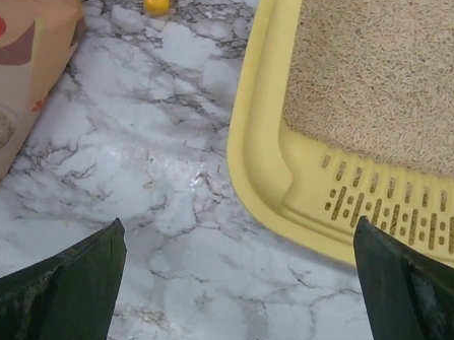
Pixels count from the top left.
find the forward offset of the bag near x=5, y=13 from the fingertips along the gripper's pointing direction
0.222 m more.
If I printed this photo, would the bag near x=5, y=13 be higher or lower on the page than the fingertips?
In the photo, the bag near x=5, y=13 appears higher than the fingertips.
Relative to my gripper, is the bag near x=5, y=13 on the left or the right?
Going by the photo, left.
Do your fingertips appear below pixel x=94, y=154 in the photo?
Yes.
